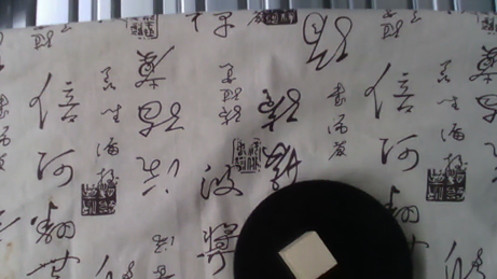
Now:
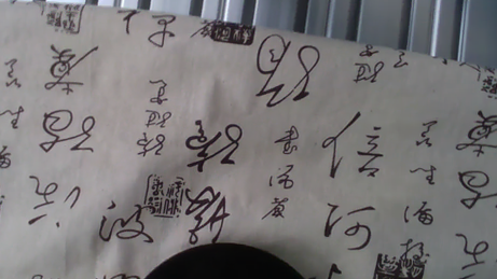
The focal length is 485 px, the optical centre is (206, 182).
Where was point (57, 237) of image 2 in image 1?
[168, 201]
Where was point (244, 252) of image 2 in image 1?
[322, 185]
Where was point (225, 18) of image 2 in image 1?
[267, 7]
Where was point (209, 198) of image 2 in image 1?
[282, 152]
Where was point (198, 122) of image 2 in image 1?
[265, 90]
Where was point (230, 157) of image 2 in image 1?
[293, 116]
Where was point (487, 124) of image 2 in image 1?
[491, 56]
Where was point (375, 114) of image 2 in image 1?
[402, 63]
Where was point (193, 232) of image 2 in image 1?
[274, 180]
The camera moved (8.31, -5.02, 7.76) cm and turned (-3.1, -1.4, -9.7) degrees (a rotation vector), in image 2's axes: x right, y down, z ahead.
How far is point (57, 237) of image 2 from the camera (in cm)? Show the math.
Match in image 1: (168, 201)
Lens distortion: small
Without the rotation = (168, 201) rotated by (3.1, 1.4, 9.7) degrees = (179, 169)
Disparity in x = 179 - 57 = 122 px
Pixels from centre = 179 - 206 = -27 px
Depth = (focal length * move right - pixels from centre * move ahead) / disparity = (485 * 8.31 - (-27) * 7.76) / 122 = (4030.35 - (-209.52)) / 122 = 4239.87 / 122 = 34.8 cm
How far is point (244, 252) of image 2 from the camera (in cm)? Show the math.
Match in image 1: (322, 185)
Lens distortion: small
Without the rotation = (322, 185) rotated by (3.1, 1.4, 9.7) degrees = (335, 179)
Disparity in x = 335 - 244 = 91 px
Pixels from centre = 335 - 206 = 129 px
Depth = (focal length * move right - pixels from centre * move ahead) / disparity = (485 * 8.31 - 129 * 7.76) / 91 = (4030.35 - 1001.04) / 91 = 3029.31 / 91 = 33.3 cm
